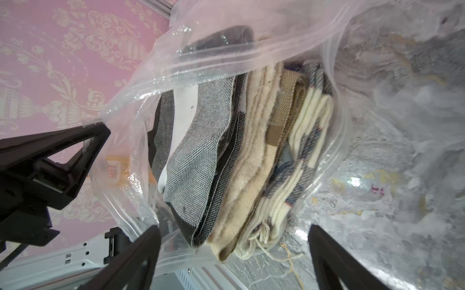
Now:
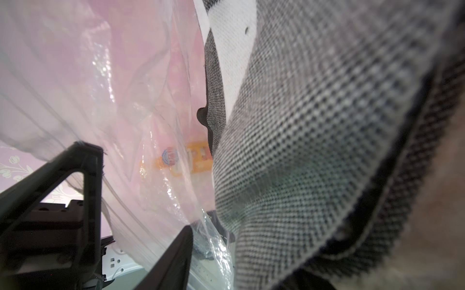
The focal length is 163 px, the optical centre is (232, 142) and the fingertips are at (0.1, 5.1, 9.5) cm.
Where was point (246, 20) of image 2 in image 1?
[192, 103]
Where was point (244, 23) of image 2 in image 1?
[191, 104]
